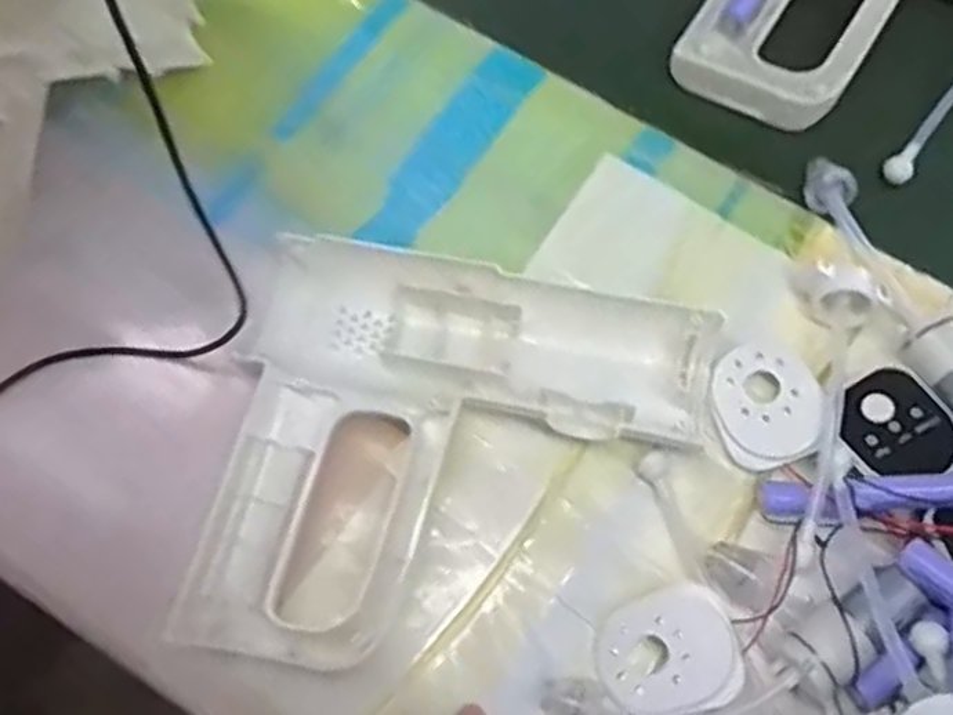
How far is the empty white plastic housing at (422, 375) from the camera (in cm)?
38.5
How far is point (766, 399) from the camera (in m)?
0.39
